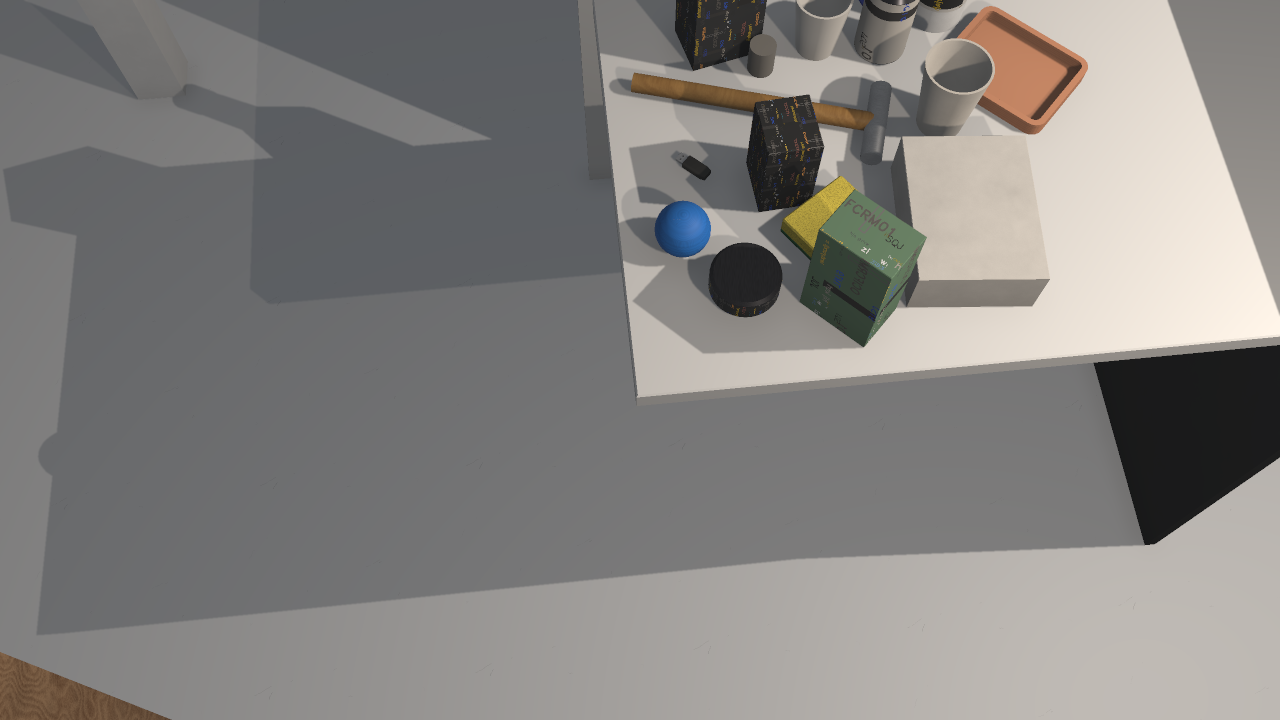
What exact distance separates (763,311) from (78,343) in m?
1.642

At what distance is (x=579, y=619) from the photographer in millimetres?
2217

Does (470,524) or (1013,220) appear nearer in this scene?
(1013,220)

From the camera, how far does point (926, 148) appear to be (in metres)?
1.434

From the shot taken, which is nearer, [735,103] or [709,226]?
[709,226]

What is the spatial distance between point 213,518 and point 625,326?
87.8 cm

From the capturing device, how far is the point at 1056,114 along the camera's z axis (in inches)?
60.54

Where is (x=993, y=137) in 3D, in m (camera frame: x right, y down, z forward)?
(0.421, -0.265, 1.440)

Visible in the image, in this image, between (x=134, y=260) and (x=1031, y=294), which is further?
(x=134, y=260)

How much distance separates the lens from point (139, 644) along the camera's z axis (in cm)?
219.7

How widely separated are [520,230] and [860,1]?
1.109 meters

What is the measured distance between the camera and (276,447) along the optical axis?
2353mm

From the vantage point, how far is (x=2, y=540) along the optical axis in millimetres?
2276

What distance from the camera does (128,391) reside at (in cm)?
240.0

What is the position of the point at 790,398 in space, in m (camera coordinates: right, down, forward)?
(0.298, 0.076, 2.397)

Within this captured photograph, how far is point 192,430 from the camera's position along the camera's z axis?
2.367m

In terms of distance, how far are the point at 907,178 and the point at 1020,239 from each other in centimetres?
14.7
